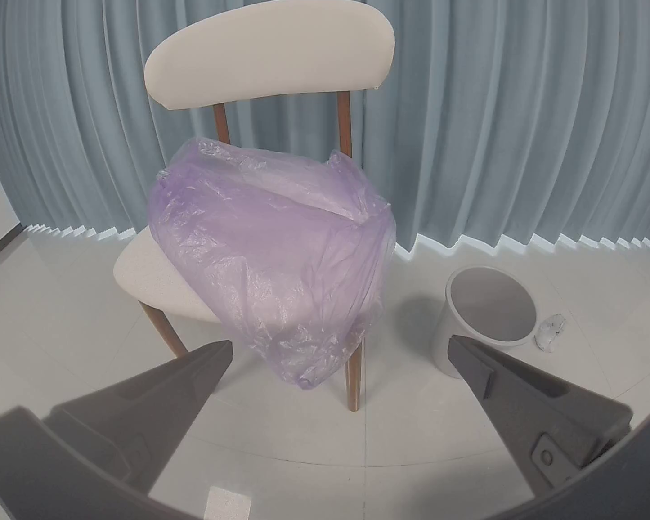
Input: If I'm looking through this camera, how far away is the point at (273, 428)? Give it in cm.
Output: 49.9 centimeters
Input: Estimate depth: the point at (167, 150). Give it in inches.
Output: 29.2 inches
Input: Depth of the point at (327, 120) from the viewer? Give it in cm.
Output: 67.5 centimeters
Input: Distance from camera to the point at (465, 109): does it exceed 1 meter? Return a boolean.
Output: false
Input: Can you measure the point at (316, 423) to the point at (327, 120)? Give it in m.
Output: 0.864 meters
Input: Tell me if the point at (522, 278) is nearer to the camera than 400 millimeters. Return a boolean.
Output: false
